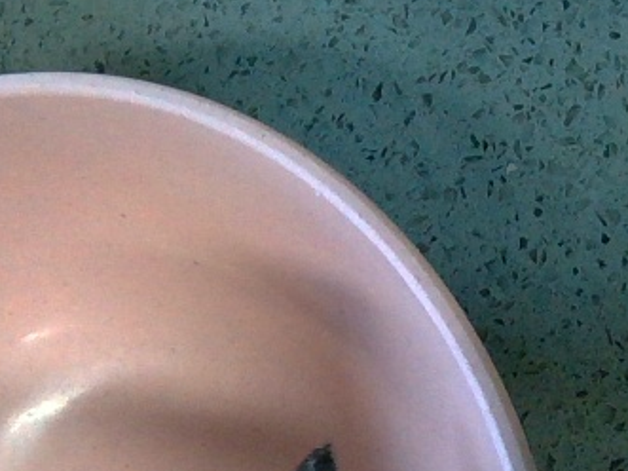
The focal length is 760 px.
Looking at point x=126, y=12 and point x=50, y=270, the camera sits closer to point x=50, y=270.
The range from the camera to point x=152, y=395 is 0.14 metres.
Measured from the camera, point x=296, y=175 is 0.09 metres away.
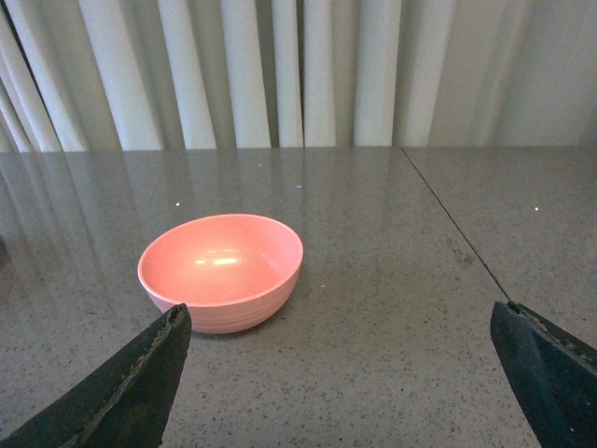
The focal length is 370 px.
Looking at point x=348, y=265 and point x=567, y=82, the camera sits closer to point x=348, y=265.
The range from the camera to point x=423, y=157 is 0.66 metres.
Measured from the camera, point x=358, y=371 is 0.27 metres away.
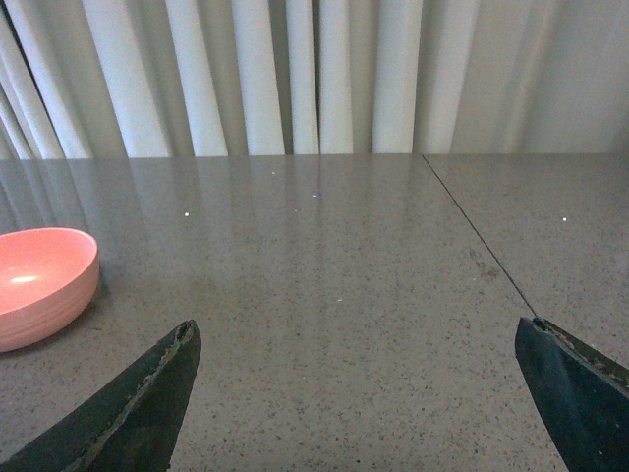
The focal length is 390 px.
Looking at point x=283, y=119 and point x=427, y=274, the camera sits closer to point x=427, y=274.
The range from the camera to point x=155, y=91 is 0.68 metres.
Measured from the camera, point x=343, y=197 is 0.55 metres away.
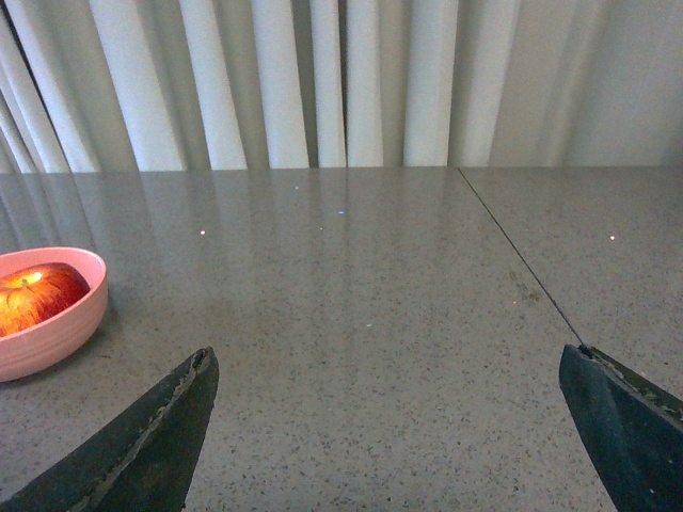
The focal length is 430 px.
Looking at point x=306, y=370 and point x=582, y=207, the camera sits closer to point x=306, y=370.
The range from the camera to point x=379, y=321 is 0.36 metres.
Measured from the camera, point x=251, y=443 is 0.26 metres away.
